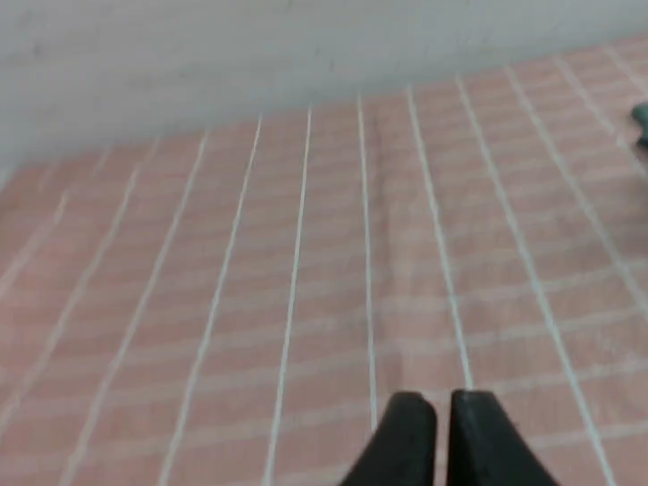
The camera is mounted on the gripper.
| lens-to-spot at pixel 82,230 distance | 25 inches |
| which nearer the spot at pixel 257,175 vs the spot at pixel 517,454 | the spot at pixel 517,454 |
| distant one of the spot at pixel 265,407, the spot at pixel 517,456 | the spot at pixel 265,407 |
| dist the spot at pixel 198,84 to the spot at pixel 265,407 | 17 inches |
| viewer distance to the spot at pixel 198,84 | 30 inches |
